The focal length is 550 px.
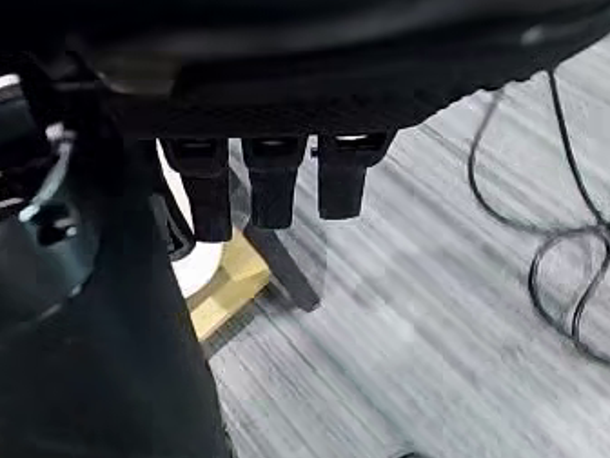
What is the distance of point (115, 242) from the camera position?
0.059 metres

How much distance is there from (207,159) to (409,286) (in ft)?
1.911

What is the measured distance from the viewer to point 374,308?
0.673m

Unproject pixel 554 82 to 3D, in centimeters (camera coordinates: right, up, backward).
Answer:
(29.0, 17.2, -74.1)

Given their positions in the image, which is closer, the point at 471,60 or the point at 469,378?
the point at 471,60

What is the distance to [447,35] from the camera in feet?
0.180

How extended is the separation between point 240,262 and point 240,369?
0.152m

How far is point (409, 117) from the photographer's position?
73 mm

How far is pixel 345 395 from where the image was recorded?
2.097ft

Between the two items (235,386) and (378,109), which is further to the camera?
(235,386)

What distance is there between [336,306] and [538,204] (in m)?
0.253

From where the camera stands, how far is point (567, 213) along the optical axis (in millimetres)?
682

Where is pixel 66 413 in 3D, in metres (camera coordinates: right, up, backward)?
(-0.027, -0.021, -0.058)

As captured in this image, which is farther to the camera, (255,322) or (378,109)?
(255,322)

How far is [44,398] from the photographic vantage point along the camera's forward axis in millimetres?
56

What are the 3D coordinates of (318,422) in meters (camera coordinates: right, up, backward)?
(0.014, -0.223, -0.632)

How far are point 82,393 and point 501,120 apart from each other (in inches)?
29.14

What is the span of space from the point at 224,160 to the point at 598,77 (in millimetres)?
722

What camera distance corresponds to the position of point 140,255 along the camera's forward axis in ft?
0.205

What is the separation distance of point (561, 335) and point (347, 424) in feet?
0.799

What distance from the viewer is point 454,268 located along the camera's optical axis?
2.223 ft
